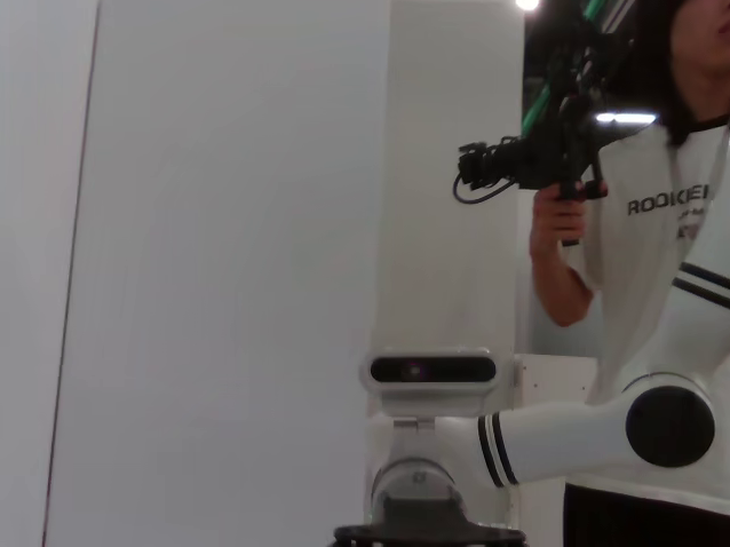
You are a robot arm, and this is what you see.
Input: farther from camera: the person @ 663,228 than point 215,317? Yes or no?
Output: yes
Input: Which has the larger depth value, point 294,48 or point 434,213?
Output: point 434,213
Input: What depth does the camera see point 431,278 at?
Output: 1871 mm
